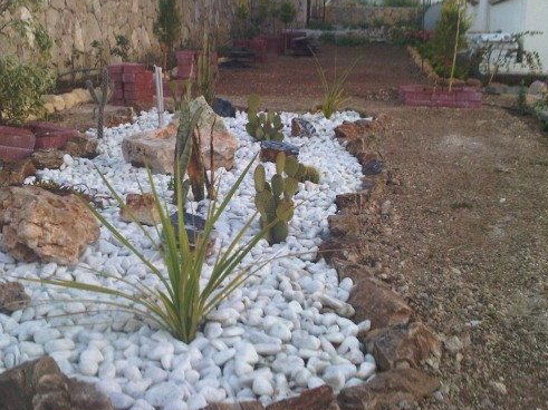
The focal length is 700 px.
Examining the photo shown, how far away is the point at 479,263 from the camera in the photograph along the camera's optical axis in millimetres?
3165

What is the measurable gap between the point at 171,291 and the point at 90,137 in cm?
315

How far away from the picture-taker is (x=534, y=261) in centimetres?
320

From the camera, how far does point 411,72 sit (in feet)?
40.1

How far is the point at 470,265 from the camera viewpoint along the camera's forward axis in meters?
3.13

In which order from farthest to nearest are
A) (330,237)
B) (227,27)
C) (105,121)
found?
1. (227,27)
2. (105,121)
3. (330,237)

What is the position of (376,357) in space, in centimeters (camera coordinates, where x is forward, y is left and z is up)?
(221, -32, -48)

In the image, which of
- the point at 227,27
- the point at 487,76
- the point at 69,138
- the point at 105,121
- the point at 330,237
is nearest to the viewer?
the point at 330,237

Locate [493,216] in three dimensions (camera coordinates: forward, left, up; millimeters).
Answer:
(3880, -1207, -64)

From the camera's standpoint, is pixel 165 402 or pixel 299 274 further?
pixel 299 274

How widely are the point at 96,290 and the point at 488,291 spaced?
5.24 feet

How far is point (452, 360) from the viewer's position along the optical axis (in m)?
2.30

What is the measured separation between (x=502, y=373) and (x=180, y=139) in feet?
5.93

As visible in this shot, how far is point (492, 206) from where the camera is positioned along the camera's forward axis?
408cm

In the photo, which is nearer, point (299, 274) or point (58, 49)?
point (299, 274)

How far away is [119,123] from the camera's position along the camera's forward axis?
5.95 meters

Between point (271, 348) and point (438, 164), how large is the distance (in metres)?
3.29

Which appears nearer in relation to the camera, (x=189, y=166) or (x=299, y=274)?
(x=299, y=274)

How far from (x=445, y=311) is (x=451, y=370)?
45 centimetres

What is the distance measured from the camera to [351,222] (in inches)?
131

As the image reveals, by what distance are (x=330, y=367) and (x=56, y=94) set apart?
222 inches

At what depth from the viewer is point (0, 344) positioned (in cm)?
212

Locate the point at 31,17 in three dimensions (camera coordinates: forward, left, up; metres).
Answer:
(6.79, 2.39, 1.86)
